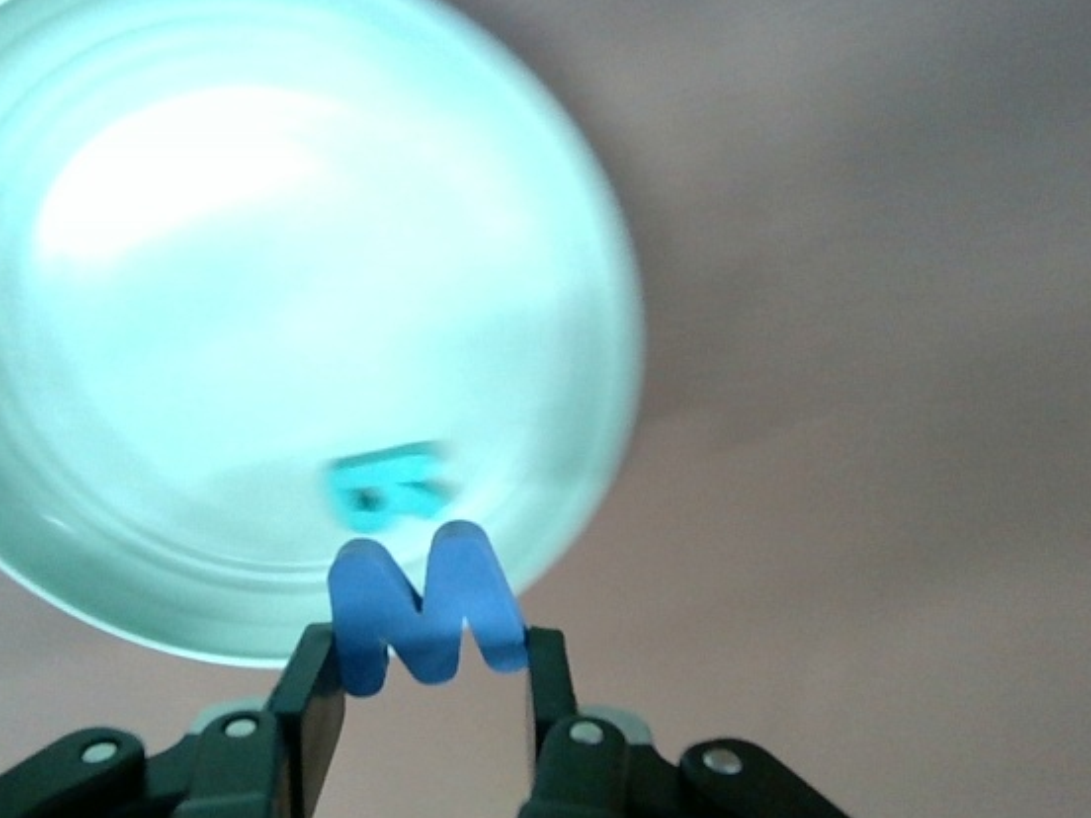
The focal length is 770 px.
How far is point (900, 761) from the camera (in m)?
0.313
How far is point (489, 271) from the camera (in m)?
0.214
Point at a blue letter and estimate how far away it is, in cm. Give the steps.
Location: (380, 611)
Edge pixels: (333, 622), (510, 591)
Apparent size = sqrt((510 - 333)^2 + (622 - 591)^2) = 180 px
Physical size ≈ 3.4 cm
Distance from the camera = focal length * physical size / apparent size = 770 * 3.4 / 180 = 14.5 cm
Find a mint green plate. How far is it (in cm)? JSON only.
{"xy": [218, 218], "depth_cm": 20.7}
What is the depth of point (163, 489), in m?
0.241
